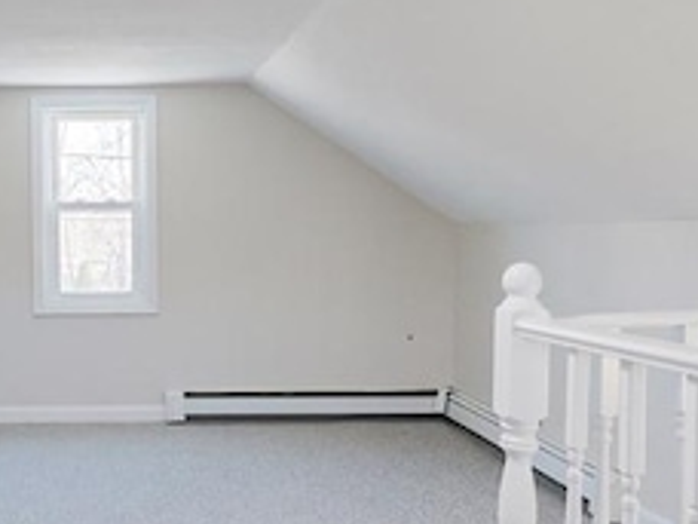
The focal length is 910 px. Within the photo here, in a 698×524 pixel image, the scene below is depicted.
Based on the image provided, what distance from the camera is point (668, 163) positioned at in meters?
2.89

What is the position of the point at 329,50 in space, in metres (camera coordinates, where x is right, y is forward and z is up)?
(-0.10, 3.62, 0.82)

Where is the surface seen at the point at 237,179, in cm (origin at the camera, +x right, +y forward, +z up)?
(-62, 496, 45)

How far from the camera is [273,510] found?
11.1 ft

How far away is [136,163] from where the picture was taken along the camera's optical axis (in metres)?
4.87

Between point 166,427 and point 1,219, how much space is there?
56.6 inches

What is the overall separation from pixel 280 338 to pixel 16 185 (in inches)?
65.5

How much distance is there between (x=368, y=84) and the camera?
12.2ft

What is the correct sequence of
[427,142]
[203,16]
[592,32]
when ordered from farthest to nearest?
[427,142] > [203,16] > [592,32]

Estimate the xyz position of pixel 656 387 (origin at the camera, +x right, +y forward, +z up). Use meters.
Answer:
(0.96, 3.40, -0.42)

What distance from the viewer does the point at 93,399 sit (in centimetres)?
479

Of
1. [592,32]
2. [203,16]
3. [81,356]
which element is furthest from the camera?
[81,356]

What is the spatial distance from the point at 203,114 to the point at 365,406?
1.81m

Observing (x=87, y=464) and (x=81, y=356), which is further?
(x=81, y=356)

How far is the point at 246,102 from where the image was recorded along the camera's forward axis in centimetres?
497

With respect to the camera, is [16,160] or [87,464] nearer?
[87,464]

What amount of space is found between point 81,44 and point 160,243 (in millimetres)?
1510

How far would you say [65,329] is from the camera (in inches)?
187

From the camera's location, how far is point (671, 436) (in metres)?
3.45

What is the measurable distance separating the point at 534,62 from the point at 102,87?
8.74 ft

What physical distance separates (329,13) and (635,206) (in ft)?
3.95

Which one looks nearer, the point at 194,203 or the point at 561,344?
the point at 561,344

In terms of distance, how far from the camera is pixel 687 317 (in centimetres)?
212
